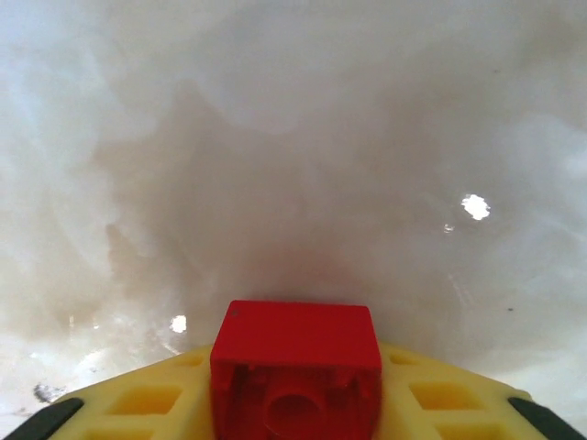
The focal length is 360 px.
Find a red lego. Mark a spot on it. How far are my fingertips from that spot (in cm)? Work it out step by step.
Where the fingertips would meet: at (296, 360), depth ≈ 9.3 cm
Red lego: at (296, 366), depth ≈ 6.9 cm
Forward = object depth - fingertip depth = 6.9 - 9.3 = -2.4 cm
Right of the fingertips ≈ 0.0 cm
Down from the fingertips ≈ -0.8 cm
Straight-line distance = sqrt(forward^2 + right^2 + down^2) = sqrt((-2.4)^2 + 0.0^2 + (-0.8)^2) = 2.5 cm
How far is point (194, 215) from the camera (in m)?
0.08
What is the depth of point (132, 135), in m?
0.08
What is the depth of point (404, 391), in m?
0.07
